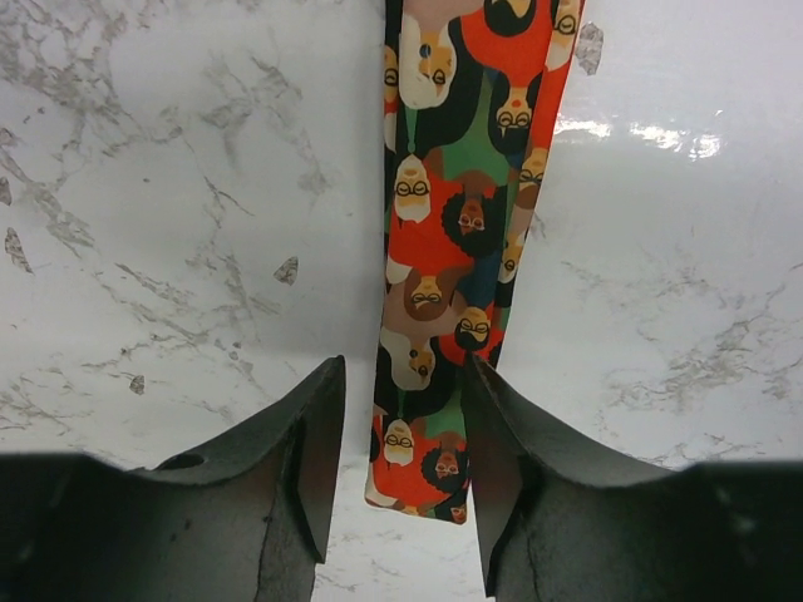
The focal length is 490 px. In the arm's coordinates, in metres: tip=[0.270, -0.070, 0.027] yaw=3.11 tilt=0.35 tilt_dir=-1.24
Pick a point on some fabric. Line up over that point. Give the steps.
Fabric: at (474, 68)
Going straight down, the gripper lands at: (404, 359)
Gap right in the picture ~ 0.016 m
Gap up in the picture ~ 0.082 m
Picture right, in the arm's axes = (cos(yaw), sin(yaw)) = (cos(3.11), sin(3.11)) = (-1.000, 0.032)
Picture up, in the arm's axes = (-sin(yaw), cos(yaw)) = (-0.032, -1.000)
Move = gap right * picture right + gap up * picture up = 0.016 * (-1.000, 0.032) + 0.082 * (-0.032, -1.000) = (-0.019, -0.081) m
Target = tip + move = (0.270, -0.070) + (-0.019, -0.081) = (0.251, -0.151) m
Distance to move = sqrt((-0.019)**2 + (-0.081)**2) = 0.083 m
Lined up before the move (within 0.02 m)? 0.083 >= 0.02, so no
